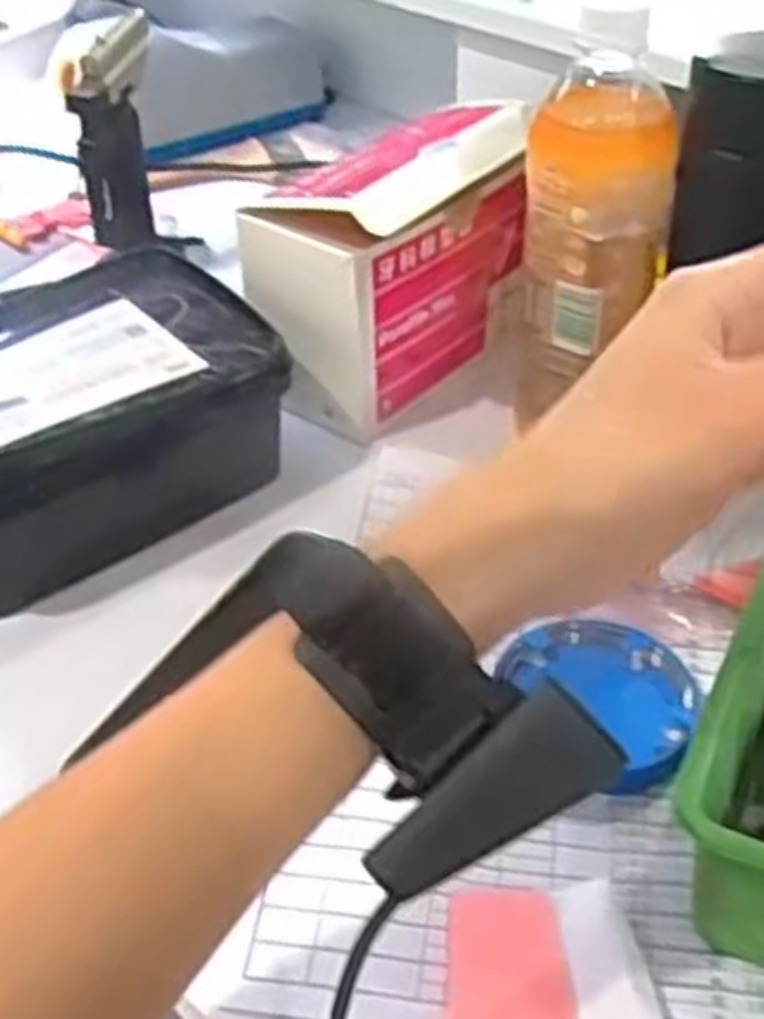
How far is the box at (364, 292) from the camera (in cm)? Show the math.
Opposite edges: (379, 137), (379, 436)
Real size ~ 15.6 cm
Size in the image = 436 - 137 = 299 px
Focal length ~ 1180 px
Depth = focal length * real size / size in the image = 1180 * 15.6 / 299 = 61.6 cm
